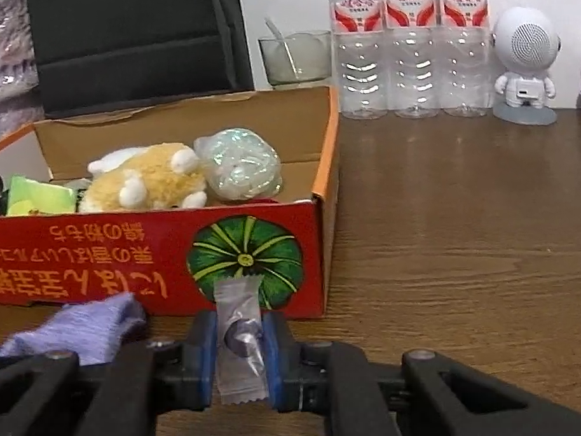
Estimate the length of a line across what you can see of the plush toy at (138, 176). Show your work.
Physical size ≈ 8.0 cm
Endpoints: (93, 179), (202, 174)
Size in pixels = √((202 − 93)² + (179 − 174)²) = 109 px
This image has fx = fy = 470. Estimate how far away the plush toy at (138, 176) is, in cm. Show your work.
Distance = focal length × physical size ÷ size in pixels = 470 × 8.0 ÷ 109 = 34.5 cm
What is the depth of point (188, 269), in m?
0.240
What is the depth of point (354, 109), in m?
0.548
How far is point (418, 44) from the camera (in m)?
0.485
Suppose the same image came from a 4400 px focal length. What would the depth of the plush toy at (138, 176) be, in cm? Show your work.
Distance = focal length × physical size ÷ size in pixels = 4400 × 8.0 ÷ 109 = 322.9 cm
